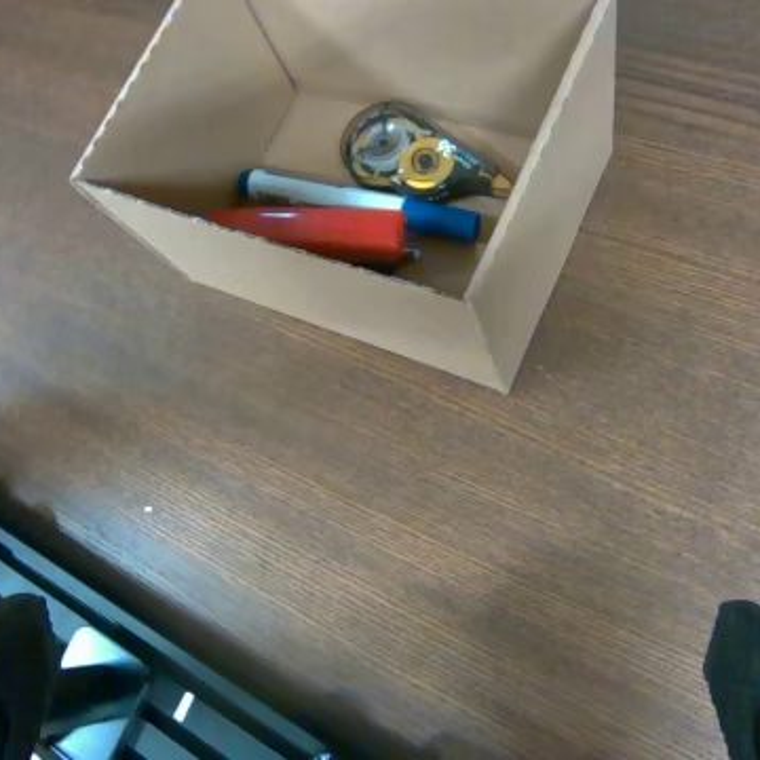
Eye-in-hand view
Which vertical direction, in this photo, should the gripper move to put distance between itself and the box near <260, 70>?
Down
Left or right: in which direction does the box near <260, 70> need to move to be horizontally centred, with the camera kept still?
Right
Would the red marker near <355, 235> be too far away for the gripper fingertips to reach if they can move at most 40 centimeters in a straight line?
No
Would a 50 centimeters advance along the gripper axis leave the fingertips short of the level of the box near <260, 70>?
No
